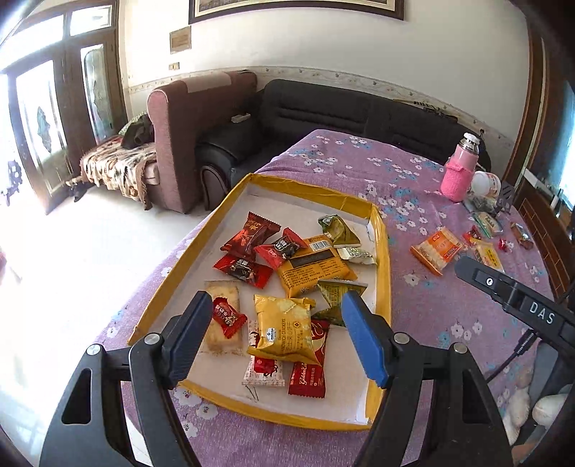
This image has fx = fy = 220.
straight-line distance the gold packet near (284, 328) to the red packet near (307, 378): 57 mm
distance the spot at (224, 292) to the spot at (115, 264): 1381 mm
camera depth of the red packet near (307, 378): 175 mm
